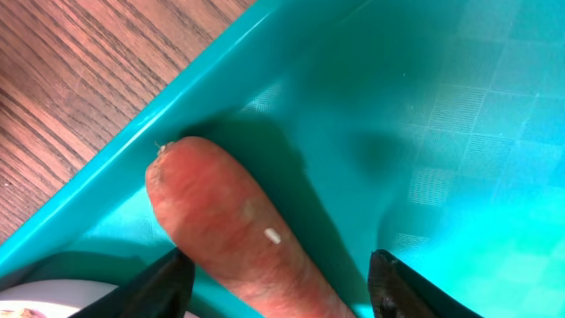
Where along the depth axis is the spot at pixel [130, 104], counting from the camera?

approx. 9.7 centimeters

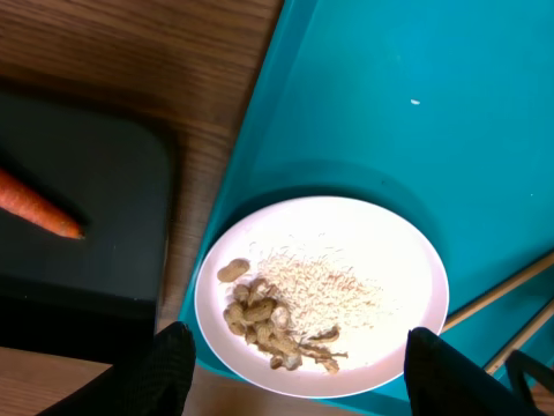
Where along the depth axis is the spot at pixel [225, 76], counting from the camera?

approx. 23.2 centimeters

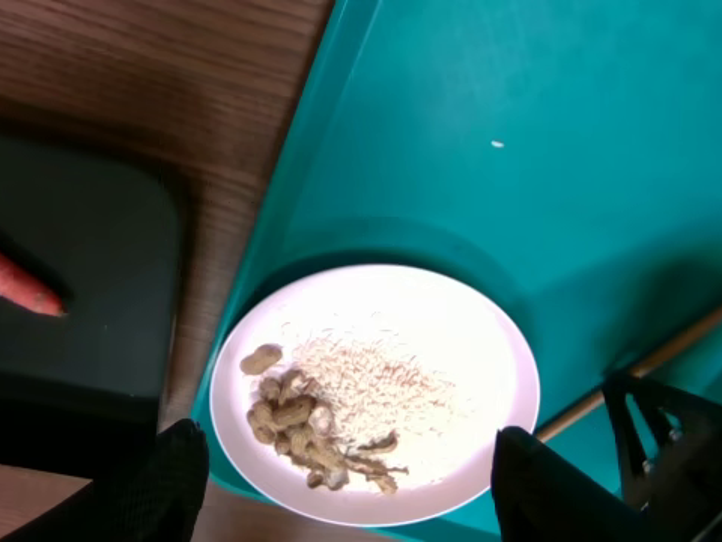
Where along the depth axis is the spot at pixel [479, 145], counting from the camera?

approx. 23.6 centimeters

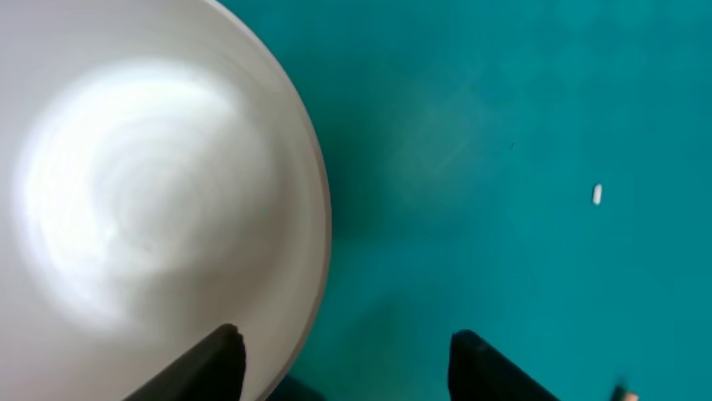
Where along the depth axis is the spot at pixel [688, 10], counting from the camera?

approx. 13.7 centimeters

